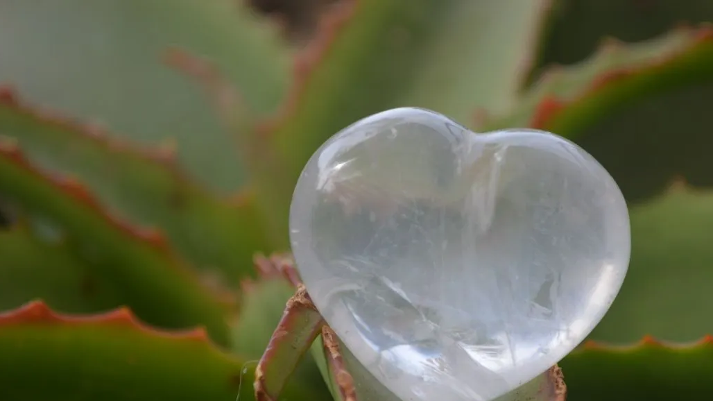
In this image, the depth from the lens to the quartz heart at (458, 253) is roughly nine inches.
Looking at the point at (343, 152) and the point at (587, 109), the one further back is the point at (587, 109).
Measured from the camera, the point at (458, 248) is nine inches away.
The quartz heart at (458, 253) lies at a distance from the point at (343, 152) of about one inch.
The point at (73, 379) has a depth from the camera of ten inches.
